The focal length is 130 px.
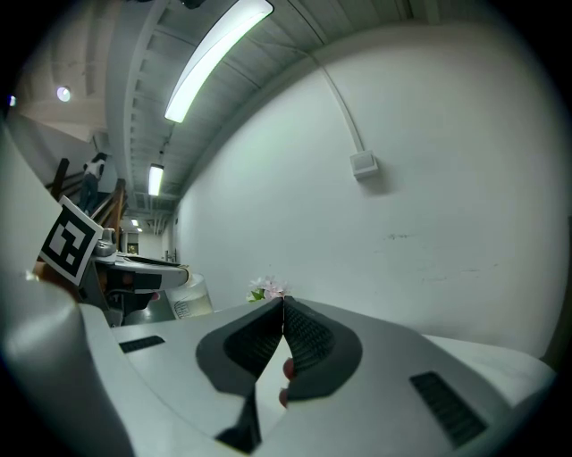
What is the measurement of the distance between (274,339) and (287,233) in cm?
53.5

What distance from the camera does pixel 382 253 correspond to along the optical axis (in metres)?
0.378

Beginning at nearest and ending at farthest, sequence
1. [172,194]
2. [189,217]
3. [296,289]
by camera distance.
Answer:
[296,289] → [189,217] → [172,194]

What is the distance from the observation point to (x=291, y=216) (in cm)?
61.2

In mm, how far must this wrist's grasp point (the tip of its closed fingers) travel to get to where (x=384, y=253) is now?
421

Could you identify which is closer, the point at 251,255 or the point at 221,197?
the point at 251,255

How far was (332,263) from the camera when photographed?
0.483 metres

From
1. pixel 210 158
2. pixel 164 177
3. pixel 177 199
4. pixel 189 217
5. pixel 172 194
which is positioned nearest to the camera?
pixel 210 158

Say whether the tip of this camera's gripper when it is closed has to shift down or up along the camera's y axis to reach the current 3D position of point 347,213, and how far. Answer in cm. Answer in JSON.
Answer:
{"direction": "up", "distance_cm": 11.3}

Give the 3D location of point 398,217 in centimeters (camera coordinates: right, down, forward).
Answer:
(35.3, -4.1, 35.3)

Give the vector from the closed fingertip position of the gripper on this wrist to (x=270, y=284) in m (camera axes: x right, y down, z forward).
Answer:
(-0.050, 0.144, 0.365)

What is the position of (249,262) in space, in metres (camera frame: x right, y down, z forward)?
(-0.218, 0.197, 0.789)

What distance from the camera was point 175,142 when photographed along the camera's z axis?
1353mm

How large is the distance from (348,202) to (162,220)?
224.05 inches

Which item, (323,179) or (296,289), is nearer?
(323,179)

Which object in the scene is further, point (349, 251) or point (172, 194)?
point (172, 194)

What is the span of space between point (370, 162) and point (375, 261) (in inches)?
12.96

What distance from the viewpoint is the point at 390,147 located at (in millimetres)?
359

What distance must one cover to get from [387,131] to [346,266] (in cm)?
52.2

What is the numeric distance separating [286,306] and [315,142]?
658 mm

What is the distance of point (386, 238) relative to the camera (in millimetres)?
374

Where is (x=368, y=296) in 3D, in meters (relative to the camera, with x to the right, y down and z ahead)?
(0.281, 0.226, 0.391)

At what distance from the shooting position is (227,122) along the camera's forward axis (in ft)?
4.040

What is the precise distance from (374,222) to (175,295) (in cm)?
52.1

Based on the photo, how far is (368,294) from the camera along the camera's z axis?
39.2cm

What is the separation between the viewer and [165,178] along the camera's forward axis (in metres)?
2.091

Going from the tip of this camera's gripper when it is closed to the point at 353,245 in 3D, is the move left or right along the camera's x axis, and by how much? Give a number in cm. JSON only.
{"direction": "right", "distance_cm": 24.2}
